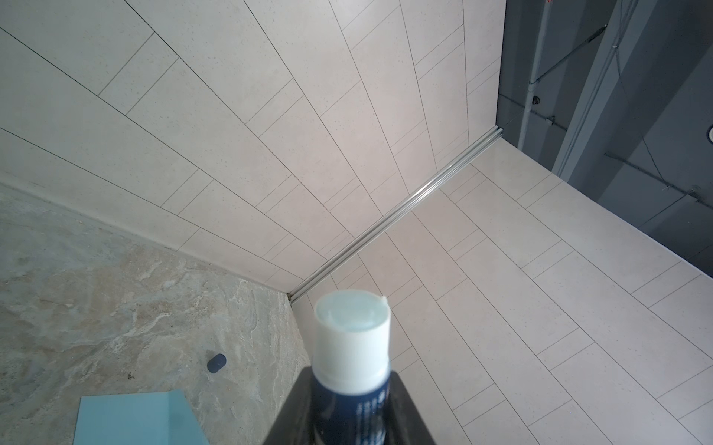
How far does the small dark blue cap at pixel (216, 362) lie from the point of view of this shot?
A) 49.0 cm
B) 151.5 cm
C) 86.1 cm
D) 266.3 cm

A

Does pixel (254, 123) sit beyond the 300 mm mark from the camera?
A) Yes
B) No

A

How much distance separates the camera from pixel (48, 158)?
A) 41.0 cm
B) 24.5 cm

A

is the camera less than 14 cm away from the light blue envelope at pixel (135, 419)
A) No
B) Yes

A

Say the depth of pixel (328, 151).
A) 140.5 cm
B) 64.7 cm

B

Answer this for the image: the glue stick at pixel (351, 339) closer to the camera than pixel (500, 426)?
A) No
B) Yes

B

